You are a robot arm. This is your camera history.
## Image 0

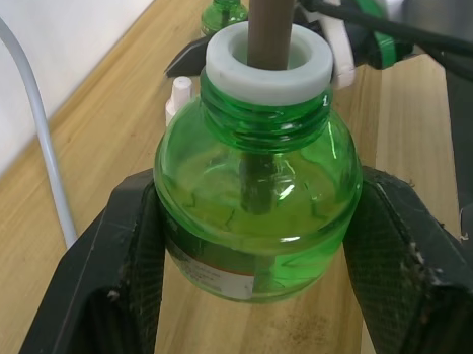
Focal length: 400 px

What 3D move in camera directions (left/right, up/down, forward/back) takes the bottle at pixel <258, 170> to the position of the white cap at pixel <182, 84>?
Left: 0.032 m; up: 0.049 m; forward: 0.200 m
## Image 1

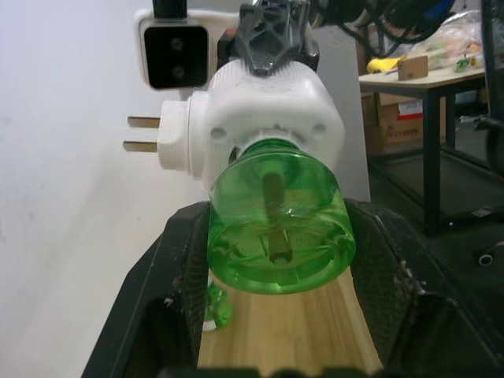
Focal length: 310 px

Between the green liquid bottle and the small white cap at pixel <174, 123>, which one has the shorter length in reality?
The small white cap
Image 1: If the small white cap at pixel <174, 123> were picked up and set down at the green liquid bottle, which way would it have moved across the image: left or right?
Right
